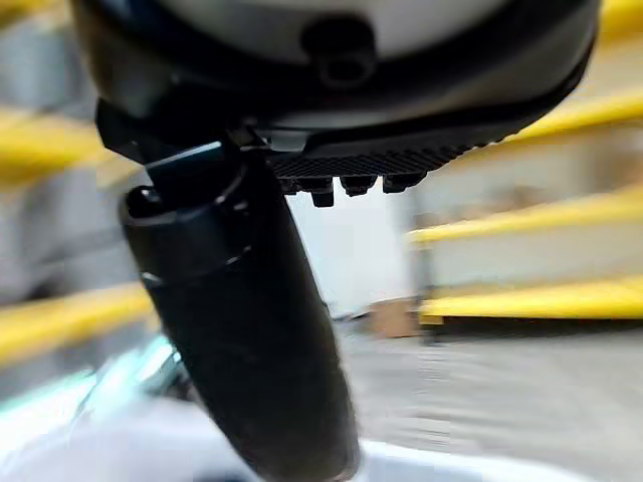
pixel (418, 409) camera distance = 916 millimeters.
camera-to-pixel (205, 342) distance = 65 millimeters.
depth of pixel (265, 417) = 77 millimeters.
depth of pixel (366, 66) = 49 millimeters.
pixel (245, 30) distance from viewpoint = 44 millimeters.
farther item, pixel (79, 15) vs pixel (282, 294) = Pixel (282, 294).
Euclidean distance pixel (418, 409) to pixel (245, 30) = 1055 millimeters.
